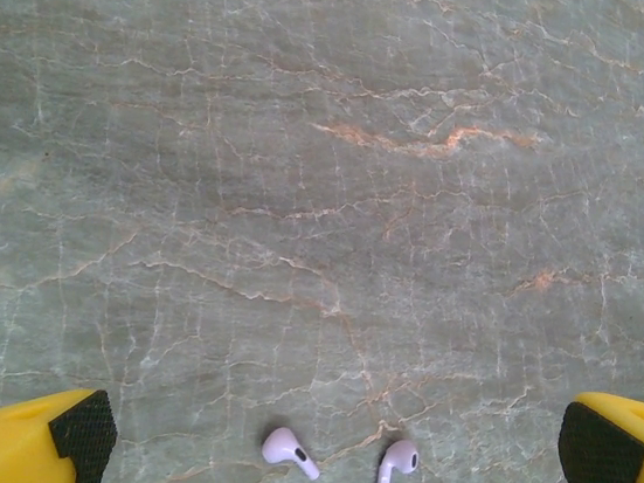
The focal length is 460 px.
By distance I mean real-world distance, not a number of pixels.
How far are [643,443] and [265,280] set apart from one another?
18.1cm

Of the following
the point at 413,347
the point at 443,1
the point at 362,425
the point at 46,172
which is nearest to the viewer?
the point at 46,172

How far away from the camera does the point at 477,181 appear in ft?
0.985

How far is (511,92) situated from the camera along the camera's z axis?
1.079 feet

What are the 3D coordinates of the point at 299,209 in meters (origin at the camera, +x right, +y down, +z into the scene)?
(-0.012, -0.017, 0.246)

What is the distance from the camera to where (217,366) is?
21.5 cm

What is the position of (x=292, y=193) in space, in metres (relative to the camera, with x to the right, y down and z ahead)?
(-0.015, -0.026, 0.246)

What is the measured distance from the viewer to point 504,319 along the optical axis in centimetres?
28.8

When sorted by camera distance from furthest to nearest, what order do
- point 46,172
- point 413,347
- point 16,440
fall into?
point 413,347 > point 46,172 > point 16,440

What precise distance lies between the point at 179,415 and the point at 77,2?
19.9cm

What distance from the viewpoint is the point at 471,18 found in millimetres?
326

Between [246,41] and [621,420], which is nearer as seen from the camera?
[621,420]

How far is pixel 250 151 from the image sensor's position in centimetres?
24.1

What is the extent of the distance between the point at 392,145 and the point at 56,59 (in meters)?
0.179

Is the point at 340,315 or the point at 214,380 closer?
the point at 214,380

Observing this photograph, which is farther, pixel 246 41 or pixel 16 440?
pixel 246 41

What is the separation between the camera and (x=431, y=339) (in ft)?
0.867

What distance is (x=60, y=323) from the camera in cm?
19.3

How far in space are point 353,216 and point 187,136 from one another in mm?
97

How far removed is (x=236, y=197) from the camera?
23.4 cm

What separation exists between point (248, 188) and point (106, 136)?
7.0 centimetres

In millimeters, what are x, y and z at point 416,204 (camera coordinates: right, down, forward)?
(57, -23, 277)

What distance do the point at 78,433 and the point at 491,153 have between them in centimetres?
29.2
